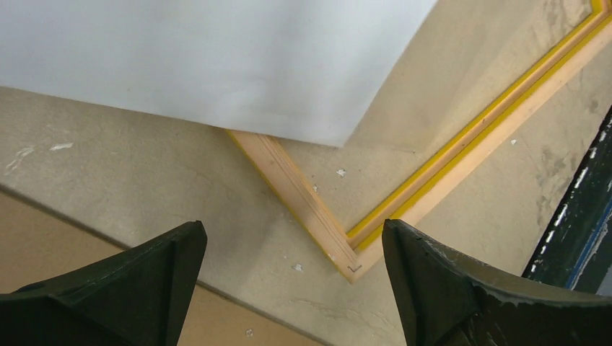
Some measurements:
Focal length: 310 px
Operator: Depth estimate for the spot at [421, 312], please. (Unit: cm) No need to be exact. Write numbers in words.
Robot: eleven centimetres
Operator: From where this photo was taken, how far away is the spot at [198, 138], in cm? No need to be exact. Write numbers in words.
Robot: seventeen centimetres
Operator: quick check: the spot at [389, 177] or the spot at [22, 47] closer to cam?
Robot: the spot at [22, 47]
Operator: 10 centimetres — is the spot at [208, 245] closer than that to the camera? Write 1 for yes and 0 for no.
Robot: 0
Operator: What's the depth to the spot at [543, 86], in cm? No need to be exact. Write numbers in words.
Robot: twenty-five centimetres
